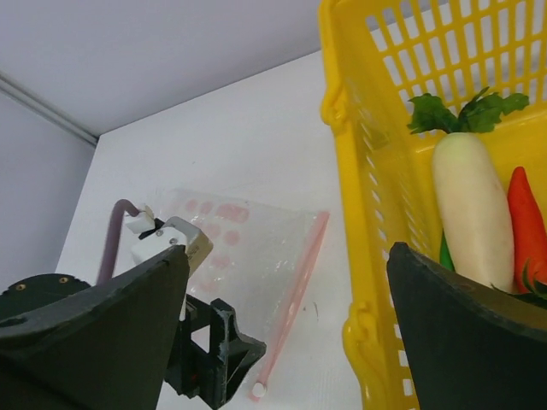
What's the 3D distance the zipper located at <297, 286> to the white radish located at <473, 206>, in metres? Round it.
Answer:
0.24 metres
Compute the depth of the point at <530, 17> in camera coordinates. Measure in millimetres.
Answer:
332 millimetres
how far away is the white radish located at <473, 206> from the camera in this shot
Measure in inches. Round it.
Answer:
14 inches
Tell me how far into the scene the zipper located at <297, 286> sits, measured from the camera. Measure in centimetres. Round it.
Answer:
50 centimetres
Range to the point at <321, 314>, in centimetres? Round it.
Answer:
46 centimetres
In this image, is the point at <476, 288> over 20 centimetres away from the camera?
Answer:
no
